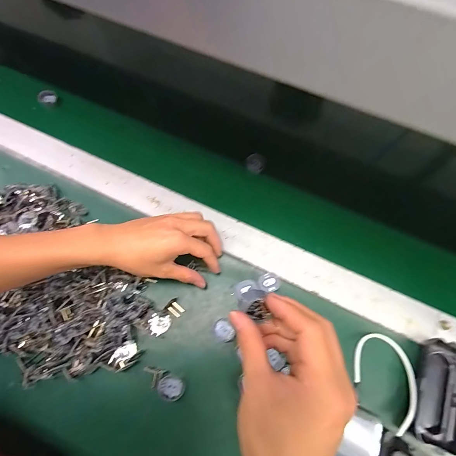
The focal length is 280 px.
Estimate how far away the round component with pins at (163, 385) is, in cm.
33.0
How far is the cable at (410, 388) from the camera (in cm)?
32.2
